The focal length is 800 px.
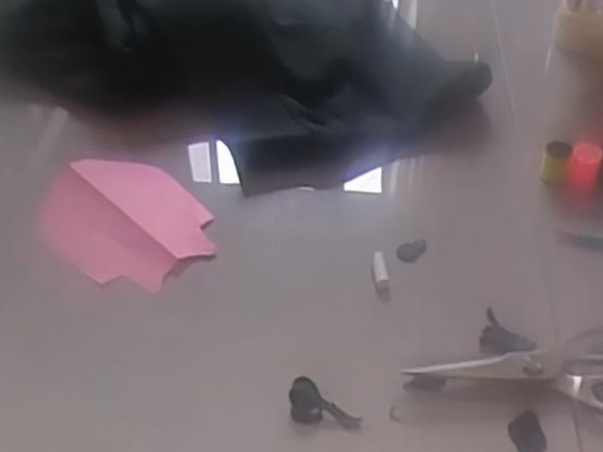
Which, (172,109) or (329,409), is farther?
(172,109)

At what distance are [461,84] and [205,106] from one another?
0.229m

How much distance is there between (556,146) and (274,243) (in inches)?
9.43

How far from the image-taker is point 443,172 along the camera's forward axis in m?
0.651

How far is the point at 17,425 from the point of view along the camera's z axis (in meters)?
0.476

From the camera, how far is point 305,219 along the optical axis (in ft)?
1.953

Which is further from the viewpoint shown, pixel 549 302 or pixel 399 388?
pixel 549 302

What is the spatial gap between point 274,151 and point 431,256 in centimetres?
15.9

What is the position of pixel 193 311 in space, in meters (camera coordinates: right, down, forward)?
(-0.072, 0.057, 0.537)

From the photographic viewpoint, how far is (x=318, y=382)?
1.614 feet

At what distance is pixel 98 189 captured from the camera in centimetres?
61.2

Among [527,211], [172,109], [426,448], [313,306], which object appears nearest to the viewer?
[426,448]

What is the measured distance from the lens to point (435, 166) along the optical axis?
654 mm

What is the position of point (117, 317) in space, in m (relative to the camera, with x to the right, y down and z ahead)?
(-0.123, 0.061, 0.538)

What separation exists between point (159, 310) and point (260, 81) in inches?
9.53

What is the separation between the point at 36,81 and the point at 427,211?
36.5cm

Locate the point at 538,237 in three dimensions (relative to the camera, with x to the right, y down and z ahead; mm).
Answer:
(182, 9, 604)

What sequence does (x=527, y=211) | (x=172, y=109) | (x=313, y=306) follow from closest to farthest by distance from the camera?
(x=313, y=306) → (x=527, y=211) → (x=172, y=109)

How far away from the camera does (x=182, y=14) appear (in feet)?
2.290

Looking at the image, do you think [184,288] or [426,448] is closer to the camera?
[426,448]

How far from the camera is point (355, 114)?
2.255 feet

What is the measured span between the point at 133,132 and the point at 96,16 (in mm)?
114

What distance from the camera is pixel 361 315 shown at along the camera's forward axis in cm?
53.7
